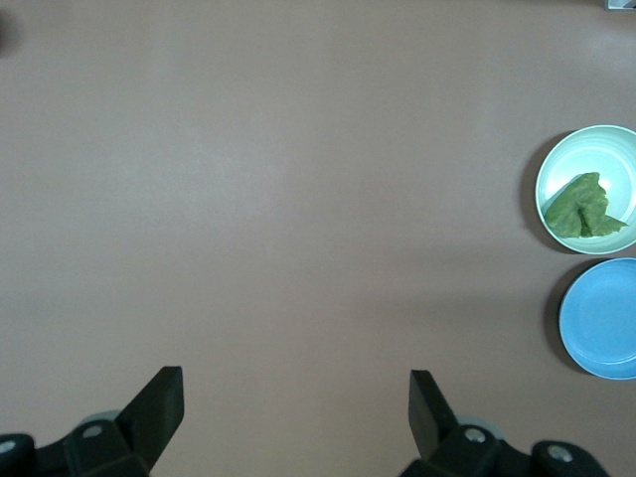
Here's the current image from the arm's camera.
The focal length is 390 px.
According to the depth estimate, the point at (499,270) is 626 mm from the camera.
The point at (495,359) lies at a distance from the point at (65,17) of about 884 mm.
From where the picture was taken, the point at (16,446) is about 96 mm away.
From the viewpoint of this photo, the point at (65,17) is 602 mm away.
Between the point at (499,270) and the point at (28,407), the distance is 824 mm.
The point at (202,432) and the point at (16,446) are 630 mm apart.
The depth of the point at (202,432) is 650 mm.
